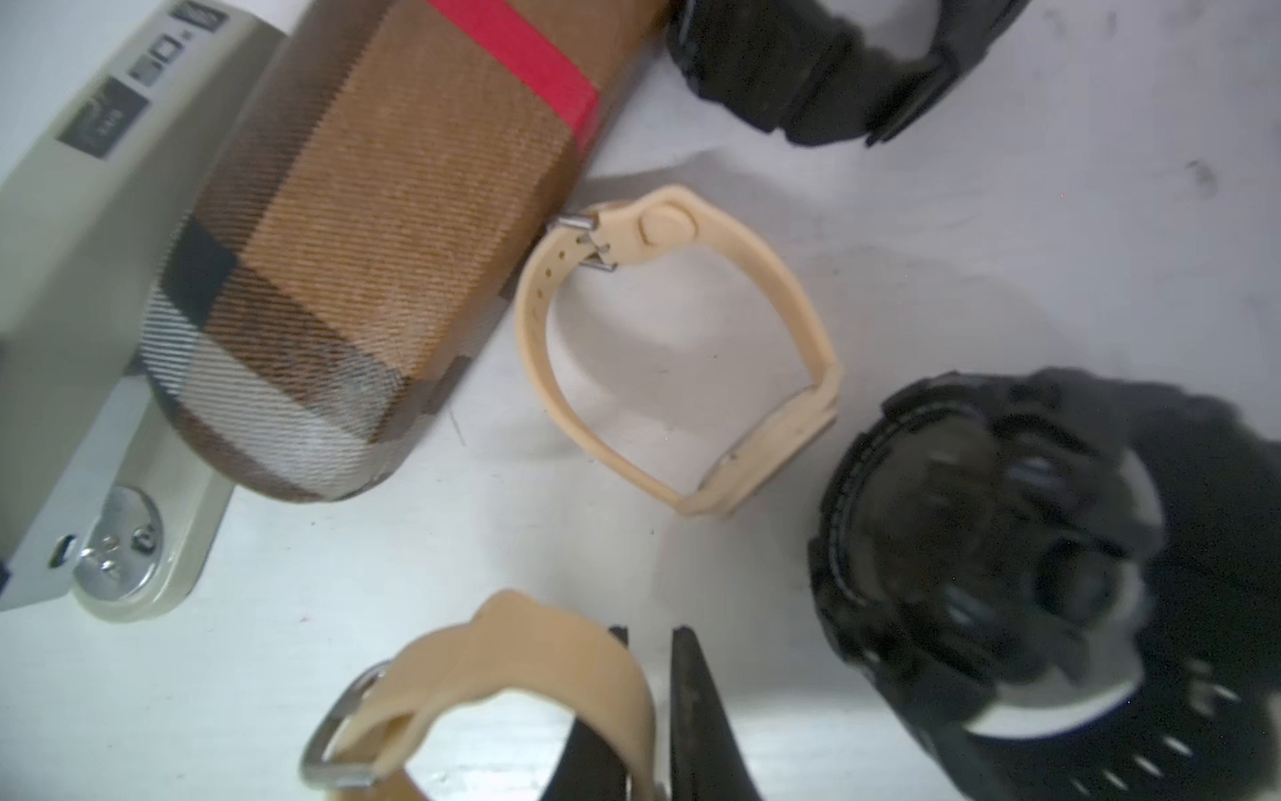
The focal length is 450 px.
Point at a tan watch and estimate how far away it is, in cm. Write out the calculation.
Pixel: (620, 231)
Edge pixels: (558, 217), (781, 466)
Size in the image = √((781 − 558)² + (466 − 217)²) = 334 px
Actual size ≈ 6.9 cm
Distance from the camera = focal length × actual size ÷ size in the image = 450 × 6.9 ÷ 334 = 9.3 cm
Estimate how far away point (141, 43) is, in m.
0.097
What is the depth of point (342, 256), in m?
0.089
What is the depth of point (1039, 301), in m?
0.104
